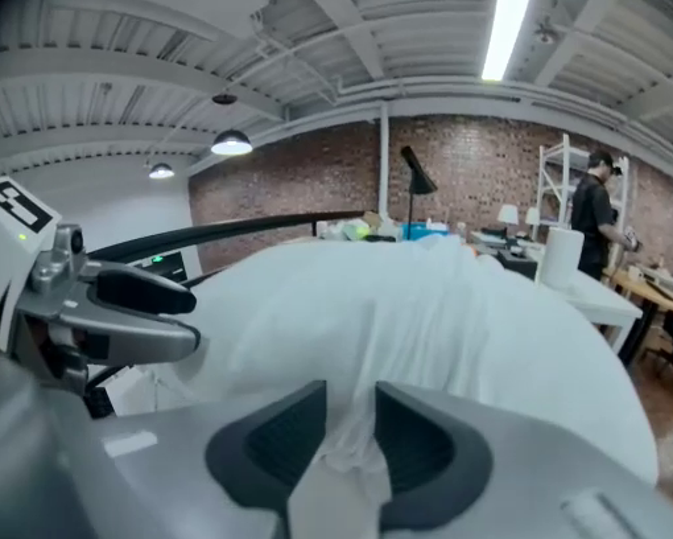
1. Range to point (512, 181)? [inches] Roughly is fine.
Roughly 75 inches
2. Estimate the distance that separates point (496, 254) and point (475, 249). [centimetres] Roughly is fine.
Roughly 12 centimetres
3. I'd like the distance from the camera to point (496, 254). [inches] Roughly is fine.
Roughly 30 inches
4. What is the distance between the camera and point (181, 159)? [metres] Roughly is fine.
Roughly 4.52 metres
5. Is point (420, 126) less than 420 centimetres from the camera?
Yes
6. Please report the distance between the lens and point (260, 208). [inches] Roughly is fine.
Roughly 154 inches
